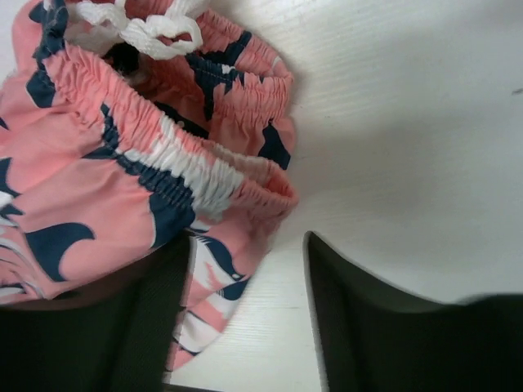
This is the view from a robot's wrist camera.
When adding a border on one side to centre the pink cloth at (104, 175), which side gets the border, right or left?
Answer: left
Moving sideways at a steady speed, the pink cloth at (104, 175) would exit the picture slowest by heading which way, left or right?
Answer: right
